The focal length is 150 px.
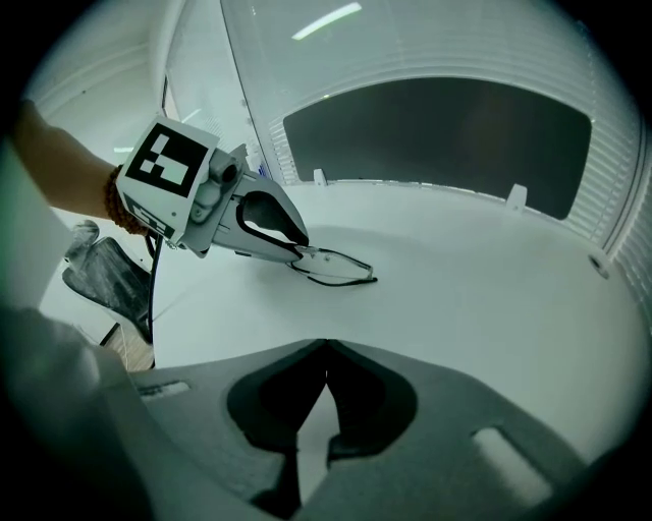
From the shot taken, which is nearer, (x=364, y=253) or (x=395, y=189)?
(x=364, y=253)

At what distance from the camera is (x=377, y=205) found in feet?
1.003

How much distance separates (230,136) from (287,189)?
1.772ft

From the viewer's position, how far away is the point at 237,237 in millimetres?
146

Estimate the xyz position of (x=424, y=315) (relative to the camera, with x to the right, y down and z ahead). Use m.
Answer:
(0.091, 0.053, 0.127)

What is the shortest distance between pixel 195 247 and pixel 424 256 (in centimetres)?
25.7

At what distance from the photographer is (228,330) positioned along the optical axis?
159 millimetres

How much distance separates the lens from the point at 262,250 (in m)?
0.163

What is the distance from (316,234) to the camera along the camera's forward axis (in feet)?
0.898

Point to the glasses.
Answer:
(337,268)

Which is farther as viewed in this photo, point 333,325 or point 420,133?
point 420,133

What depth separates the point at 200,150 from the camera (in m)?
0.097

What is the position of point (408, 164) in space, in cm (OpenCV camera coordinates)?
(19.5, -23.2, 31.4)

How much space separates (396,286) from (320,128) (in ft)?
1.554

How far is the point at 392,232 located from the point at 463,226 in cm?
12.5

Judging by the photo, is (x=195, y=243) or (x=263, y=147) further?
(x=263, y=147)

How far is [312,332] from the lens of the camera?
141mm

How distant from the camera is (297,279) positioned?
19.8cm
